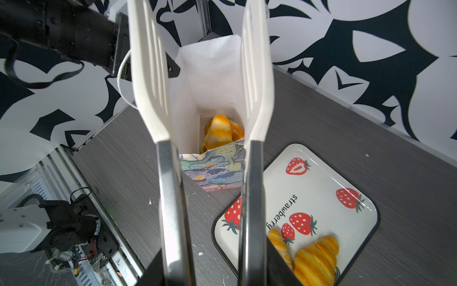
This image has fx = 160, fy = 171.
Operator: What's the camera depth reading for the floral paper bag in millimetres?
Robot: ~281 mm
